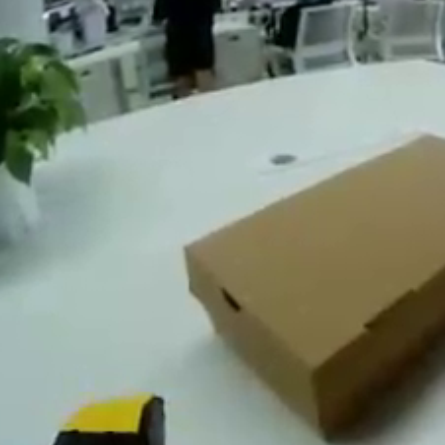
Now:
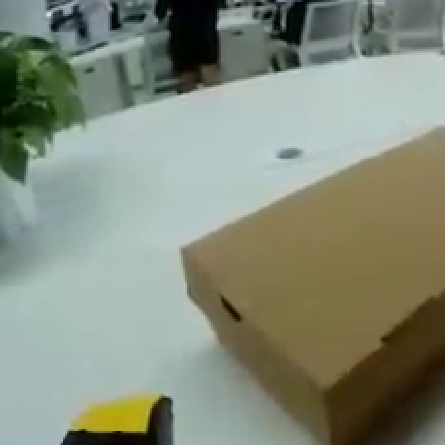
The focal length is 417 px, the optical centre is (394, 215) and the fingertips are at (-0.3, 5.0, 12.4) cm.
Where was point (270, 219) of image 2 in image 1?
[265, 222]
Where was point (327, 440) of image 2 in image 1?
[316, 420]
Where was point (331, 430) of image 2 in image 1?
[320, 410]
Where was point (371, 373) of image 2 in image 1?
[353, 359]
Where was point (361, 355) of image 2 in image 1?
[347, 338]
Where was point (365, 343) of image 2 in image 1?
[349, 328]
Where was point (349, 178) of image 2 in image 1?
[340, 183]
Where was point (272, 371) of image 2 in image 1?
[268, 359]
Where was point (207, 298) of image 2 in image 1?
[208, 291]
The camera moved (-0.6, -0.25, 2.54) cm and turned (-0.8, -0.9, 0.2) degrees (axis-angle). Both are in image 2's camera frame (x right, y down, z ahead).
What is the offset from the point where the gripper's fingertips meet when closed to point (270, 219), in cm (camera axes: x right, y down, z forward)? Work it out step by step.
Match in image 1: (265, 222)
Lens distortion: small
Corrected for the turn = (265, 222) rotated by (0.8, 0.9, -0.2) degrees = (272, 217)
Disparity in x = 272 - 270 = 2 px, too small to triangulate
Estimated depth ≈ 28.6 cm
Right of the camera ≈ -8.7 cm
Down from the camera ≈ 0.3 cm
Offset = (right, down, depth) - fingertips = (-8.7, 0.3, 28.6) - (-0.3, 5.0, 12.4) = (-8.4, -4.7, 16.2) cm
If I closed now, would that point be between the fingertips? no
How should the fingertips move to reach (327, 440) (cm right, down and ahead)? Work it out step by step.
Match in image 1: (316, 420)
Lens distortion: too large to triangulate
Estimated depth ≈ 21.0 cm
Right of the camera ≈ -3.8 cm
Down from the camera ≈ 12.8 cm
Offset = (right, down, depth) - fingertips = (-3.8, 12.8, 21.0) - (-0.3, 5.0, 12.4) = (-3.5, 7.8, 8.6) cm
If I closed now, would that point be between the fingertips? no
